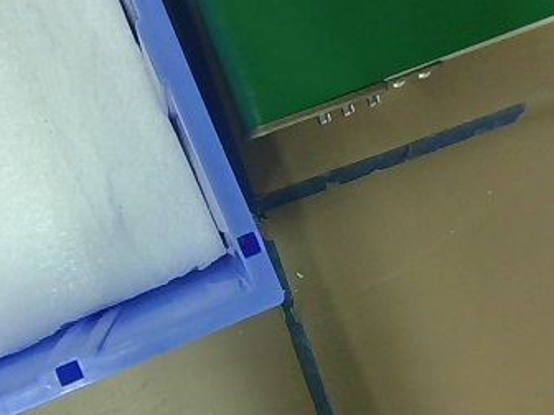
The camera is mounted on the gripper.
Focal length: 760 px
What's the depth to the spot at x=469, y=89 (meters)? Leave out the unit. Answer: 0.490
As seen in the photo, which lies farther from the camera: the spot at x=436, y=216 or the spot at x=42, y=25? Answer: spot at x=436, y=216
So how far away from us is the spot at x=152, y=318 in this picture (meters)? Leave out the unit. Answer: 0.360
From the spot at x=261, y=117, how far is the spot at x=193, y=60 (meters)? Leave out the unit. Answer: 0.075
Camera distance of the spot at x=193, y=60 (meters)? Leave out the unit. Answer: 0.449
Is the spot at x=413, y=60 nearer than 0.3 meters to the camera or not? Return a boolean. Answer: False
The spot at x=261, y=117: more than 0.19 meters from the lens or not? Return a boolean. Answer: True
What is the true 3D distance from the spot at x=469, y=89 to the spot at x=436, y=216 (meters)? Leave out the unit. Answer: 0.082
